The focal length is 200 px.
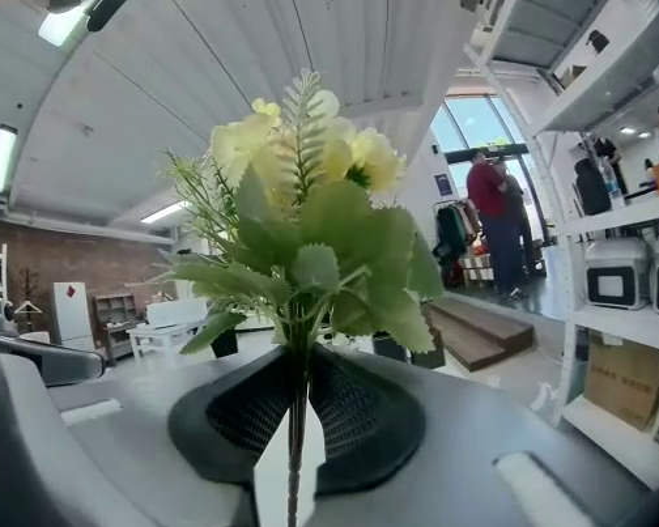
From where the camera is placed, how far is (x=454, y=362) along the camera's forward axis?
1590 mm

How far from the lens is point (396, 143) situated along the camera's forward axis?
302.8 cm

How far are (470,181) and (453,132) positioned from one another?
128.83 inches

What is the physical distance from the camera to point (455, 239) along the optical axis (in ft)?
10.74

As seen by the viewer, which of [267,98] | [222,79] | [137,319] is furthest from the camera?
[137,319]

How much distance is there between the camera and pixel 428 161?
12.343 feet

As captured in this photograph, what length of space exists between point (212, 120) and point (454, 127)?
5.23m

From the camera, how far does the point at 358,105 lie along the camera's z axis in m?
1.97

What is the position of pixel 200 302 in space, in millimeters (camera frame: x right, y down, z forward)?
(-1362, 446, 1837)

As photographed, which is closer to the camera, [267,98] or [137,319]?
[267,98]

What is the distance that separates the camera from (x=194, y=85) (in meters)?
1.11

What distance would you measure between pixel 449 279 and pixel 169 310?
13.341ft

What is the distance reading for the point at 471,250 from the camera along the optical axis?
326.1 centimetres

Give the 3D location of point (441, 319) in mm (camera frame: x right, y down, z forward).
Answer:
(1468, 741, 2441)

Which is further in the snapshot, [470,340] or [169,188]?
[169,188]

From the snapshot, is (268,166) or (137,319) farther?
(137,319)

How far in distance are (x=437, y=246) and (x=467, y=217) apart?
2.477ft

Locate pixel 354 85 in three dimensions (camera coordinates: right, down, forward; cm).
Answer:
(34.2, -191.5, 168.5)

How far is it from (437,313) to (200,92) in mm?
3851

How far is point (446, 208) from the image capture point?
3383mm

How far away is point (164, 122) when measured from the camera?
1.33 meters

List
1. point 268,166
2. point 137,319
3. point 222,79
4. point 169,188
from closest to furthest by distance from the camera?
point 268,166 < point 222,79 < point 169,188 < point 137,319

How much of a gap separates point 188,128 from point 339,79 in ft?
5.72
